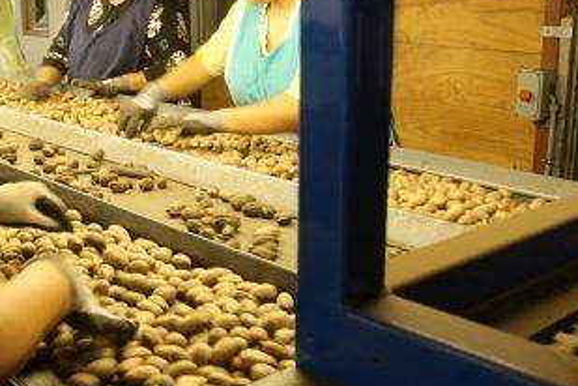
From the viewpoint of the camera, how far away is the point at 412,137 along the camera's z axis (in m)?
5.49

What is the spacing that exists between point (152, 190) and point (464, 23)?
9.86ft

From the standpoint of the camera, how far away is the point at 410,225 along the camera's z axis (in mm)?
2062

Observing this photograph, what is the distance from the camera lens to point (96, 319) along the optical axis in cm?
147

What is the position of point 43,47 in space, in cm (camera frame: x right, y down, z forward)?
(-271, -160, 901)

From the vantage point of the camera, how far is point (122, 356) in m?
1.48

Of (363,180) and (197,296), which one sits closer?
(363,180)

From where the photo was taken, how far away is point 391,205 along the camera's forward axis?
90.5 inches

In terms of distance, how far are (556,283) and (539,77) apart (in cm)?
337

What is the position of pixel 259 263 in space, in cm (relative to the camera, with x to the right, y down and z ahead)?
(-7, 16, 186)

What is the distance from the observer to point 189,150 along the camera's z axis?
3.12m

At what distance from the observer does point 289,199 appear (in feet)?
7.99

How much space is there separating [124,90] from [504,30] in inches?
85.5

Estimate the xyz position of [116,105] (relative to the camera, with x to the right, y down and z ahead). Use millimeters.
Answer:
(-869, -438, 4131)

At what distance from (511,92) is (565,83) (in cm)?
45

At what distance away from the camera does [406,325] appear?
92 centimetres

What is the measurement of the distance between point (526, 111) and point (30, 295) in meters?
3.74

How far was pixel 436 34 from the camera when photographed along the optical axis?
5.24 meters

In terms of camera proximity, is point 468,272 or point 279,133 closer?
point 468,272

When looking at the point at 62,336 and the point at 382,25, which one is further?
the point at 62,336

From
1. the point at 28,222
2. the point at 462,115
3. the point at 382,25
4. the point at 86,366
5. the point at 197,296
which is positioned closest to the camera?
the point at 382,25

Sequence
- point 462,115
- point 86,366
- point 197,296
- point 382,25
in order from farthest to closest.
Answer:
point 462,115
point 197,296
point 86,366
point 382,25

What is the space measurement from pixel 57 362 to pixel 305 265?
67 centimetres
